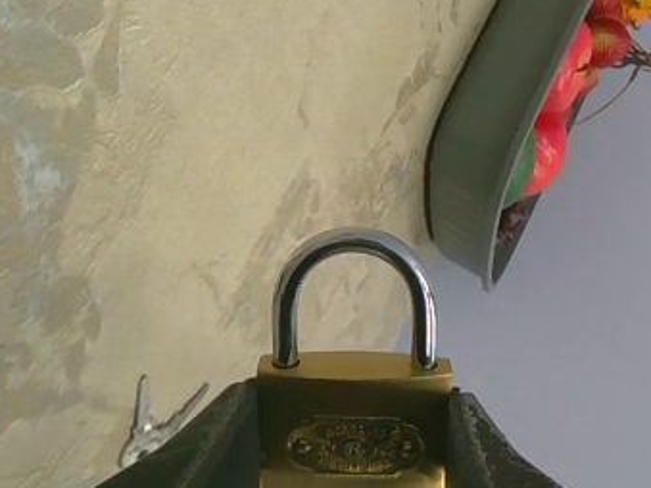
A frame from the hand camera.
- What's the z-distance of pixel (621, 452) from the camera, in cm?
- 67.3 cm.
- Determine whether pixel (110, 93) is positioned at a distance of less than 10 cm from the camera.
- No.
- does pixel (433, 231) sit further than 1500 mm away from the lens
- No.
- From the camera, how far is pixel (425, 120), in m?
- 0.487 m.
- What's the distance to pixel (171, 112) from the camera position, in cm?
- 23.3 cm.
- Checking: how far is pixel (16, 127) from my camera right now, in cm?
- 18.0 cm.
